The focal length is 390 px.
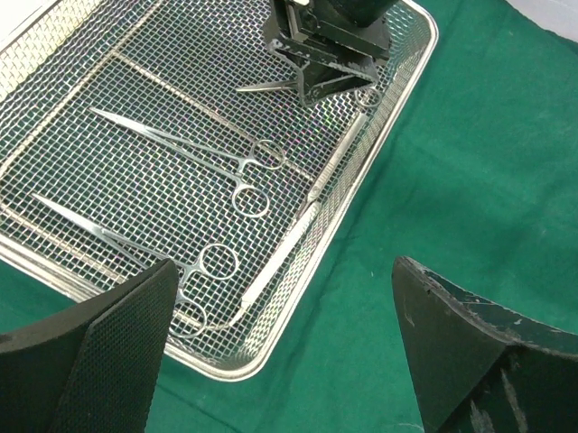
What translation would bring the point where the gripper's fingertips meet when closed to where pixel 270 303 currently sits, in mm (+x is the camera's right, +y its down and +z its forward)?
(-13, 48, 151)

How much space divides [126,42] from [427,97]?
297mm

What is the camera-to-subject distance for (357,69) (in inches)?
11.35

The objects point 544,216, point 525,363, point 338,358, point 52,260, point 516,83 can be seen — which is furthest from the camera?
point 516,83

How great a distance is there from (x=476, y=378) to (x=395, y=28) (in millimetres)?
365

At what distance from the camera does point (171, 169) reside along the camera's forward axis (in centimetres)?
31.6

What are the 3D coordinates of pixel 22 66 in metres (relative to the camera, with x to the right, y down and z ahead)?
(-0.197, -0.111, 0.283)

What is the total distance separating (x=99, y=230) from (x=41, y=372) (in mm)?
245

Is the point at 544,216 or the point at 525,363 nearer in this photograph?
the point at 525,363

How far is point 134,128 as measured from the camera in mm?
312

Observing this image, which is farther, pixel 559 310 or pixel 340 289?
pixel 559 310

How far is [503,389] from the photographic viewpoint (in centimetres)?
7.4

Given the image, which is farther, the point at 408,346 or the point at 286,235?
the point at 286,235

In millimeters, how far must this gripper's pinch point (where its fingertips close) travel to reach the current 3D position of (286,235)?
177

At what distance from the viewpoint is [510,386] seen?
72 millimetres

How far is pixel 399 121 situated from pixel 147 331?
339 millimetres

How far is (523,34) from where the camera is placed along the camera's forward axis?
47.2 centimetres

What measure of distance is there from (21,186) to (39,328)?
25.8cm

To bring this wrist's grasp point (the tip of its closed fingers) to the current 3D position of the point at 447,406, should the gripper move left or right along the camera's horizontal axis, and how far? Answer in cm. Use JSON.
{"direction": "right", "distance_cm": 4.2}

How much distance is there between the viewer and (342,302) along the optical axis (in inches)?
12.80

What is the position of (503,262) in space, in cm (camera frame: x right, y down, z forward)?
(20.6, 4.5, 37.6)

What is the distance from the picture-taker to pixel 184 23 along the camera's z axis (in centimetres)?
35.7

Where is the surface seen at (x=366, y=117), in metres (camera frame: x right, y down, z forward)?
(0.074, -0.095, 0.376)

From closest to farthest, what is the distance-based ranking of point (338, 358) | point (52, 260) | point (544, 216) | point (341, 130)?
point (52, 260)
point (338, 358)
point (341, 130)
point (544, 216)

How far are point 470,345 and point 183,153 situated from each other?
0.278 metres

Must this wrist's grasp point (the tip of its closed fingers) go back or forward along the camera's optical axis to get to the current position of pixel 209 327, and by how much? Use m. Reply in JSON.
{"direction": "forward", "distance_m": 0.142}

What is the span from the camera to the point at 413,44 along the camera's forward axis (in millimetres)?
368
